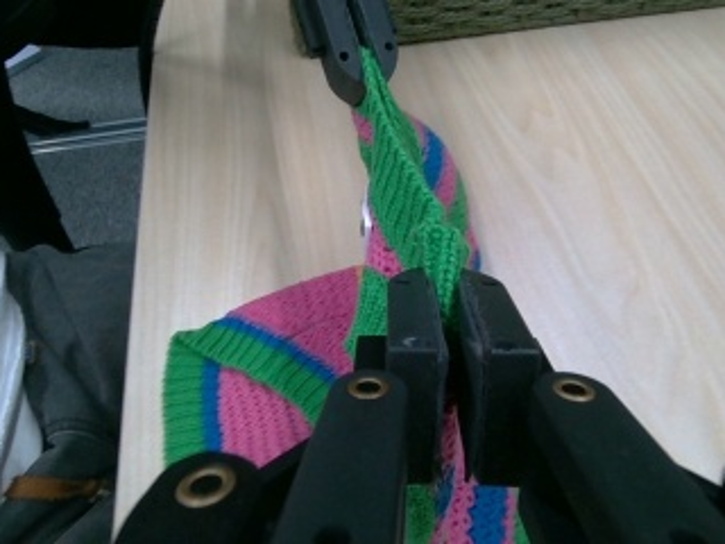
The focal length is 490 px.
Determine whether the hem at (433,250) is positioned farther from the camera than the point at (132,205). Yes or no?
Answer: No
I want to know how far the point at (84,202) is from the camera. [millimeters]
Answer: 1189 millimeters
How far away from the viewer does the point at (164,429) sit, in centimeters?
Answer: 21.3 centimeters
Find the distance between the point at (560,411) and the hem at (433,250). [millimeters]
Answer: 70 millimeters
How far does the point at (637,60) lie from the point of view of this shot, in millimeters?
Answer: 334 millimeters
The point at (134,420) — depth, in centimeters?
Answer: 22.5 centimeters
